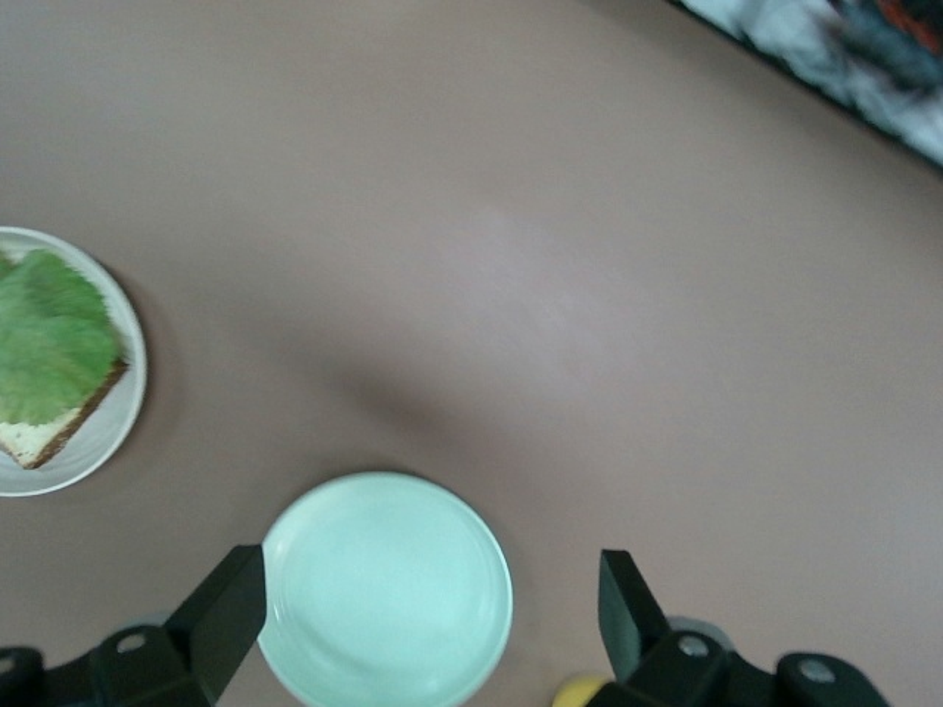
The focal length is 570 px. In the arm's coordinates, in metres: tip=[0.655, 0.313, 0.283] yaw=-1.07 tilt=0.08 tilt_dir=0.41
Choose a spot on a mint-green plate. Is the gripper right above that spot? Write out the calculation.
Mint-green plate: at (388, 578)
Where the gripper would land: (455, 417)
Offset right in the image ≈ -0.055 m
Offset up in the image ≈ -0.127 m
Image right, in the arm's axes = (cos(yaw), sin(yaw)) = (cos(-1.07), sin(-1.07)) = (0.480, -0.877)
Image up, in the arm's axes = (-sin(yaw), cos(yaw)) = (0.877, 0.480)
Move = offset right × image right + offset up × image up = -0.055 × (0.480, -0.877) + (-0.127) × (0.877, 0.480) = (-0.138, -0.013) m
Goal = tip + move = (0.655, 0.313) + (-0.138, -0.013) = (0.517, 0.300) m
Length of the move = √((-0.138)² + (-0.013)²) = 0.139 m
Lined up (within 0.02 m)? 0.139 ≥ 0.02, so no
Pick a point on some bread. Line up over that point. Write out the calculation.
Bread: at (31, 445)
Where the gripper would land: (455, 417)
Offset right in the image ≈ -0.324 m
Offset up in the image ≈ -0.017 m
Image right, in the arm's axes = (cos(yaw), sin(yaw)) = (cos(-1.07), sin(-1.07)) = (0.480, -0.877)
Image up, in the arm's axes = (-sin(yaw), cos(yaw)) = (0.877, 0.480)
Move = offset right × image right + offset up × image up = -0.324 × (0.480, -0.877) + (-0.017) × (0.877, 0.480) = (-0.170, 0.276) m
Goal = tip + move = (0.655, 0.313) + (-0.170, 0.276) = (0.485, 0.589) m
Length of the move = √((-0.170)² + 0.276²) = 0.324 m
Lined up before the move (within 0.02 m)? 0.324 ≥ 0.02, so no
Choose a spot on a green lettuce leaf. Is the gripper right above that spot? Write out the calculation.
Green lettuce leaf: at (61, 346)
Where the gripper would land: (455, 417)
Offset right in the image ≈ -0.290 m
Offset up in the image ≈ 0.059 m
Image right, in the arm's axes = (cos(yaw), sin(yaw)) = (cos(-1.07), sin(-1.07)) = (0.480, -0.877)
Image up, in the arm's axes = (-sin(yaw), cos(yaw)) = (0.877, 0.480)
Move = offset right × image right + offset up × image up = -0.290 × (0.480, -0.877) + 0.059 × (0.877, 0.480) = (-0.087, 0.283) m
Goal = tip + move = (0.655, 0.313) + (-0.087, 0.283) = (0.568, 0.596) m
Length of the move = √((-0.087)² + 0.283²) = 0.296 m
Lined up (within 0.02 m)? 0.296 ≥ 0.02, so no
